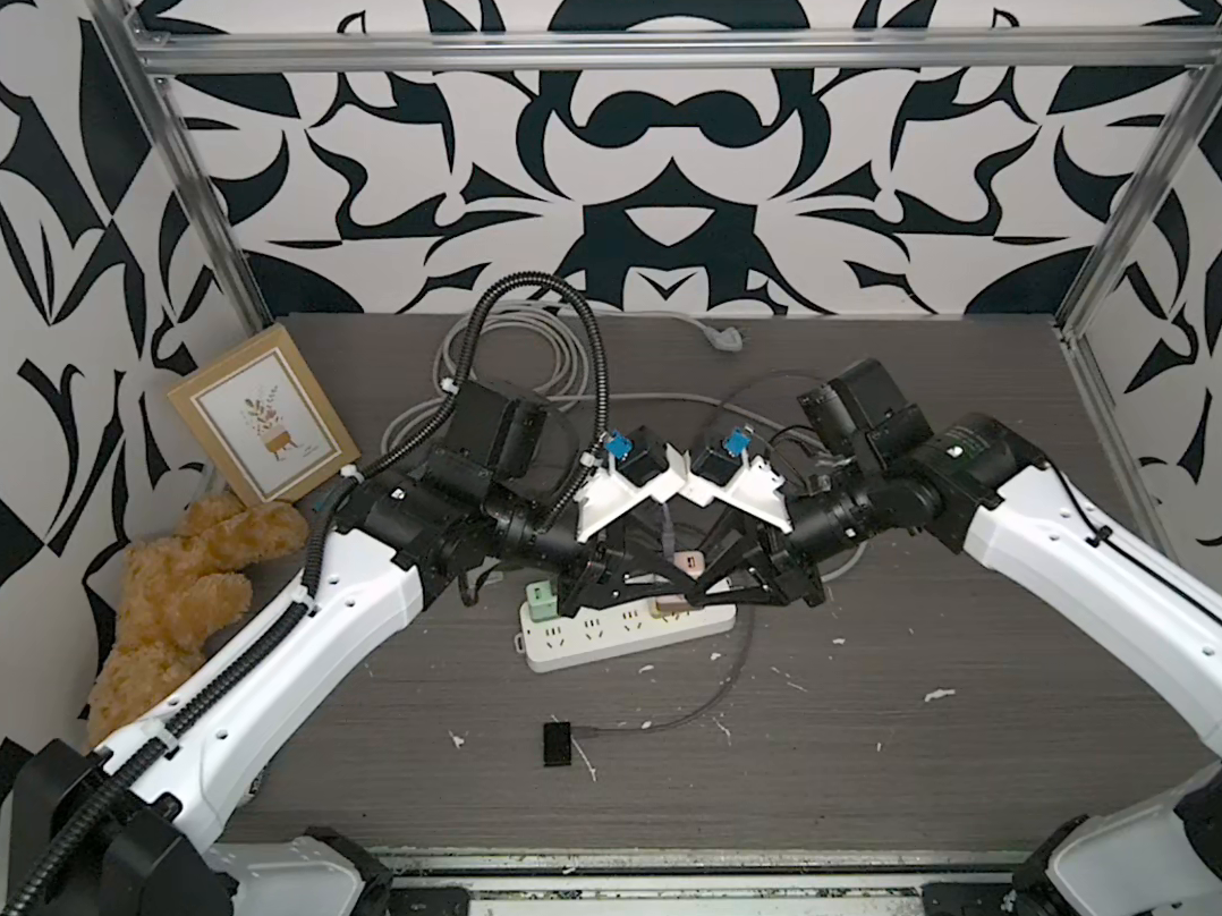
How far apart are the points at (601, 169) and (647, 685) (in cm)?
62.2
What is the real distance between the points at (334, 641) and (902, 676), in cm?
64.3
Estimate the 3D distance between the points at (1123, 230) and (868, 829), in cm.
81.8
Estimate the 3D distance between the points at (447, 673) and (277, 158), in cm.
65.7
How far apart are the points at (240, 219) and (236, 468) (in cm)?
36.1
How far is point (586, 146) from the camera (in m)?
1.06
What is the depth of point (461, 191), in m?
1.10
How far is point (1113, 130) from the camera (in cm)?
104.3
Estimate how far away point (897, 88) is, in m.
1.00
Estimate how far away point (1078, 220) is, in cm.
113.8
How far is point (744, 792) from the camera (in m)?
0.84
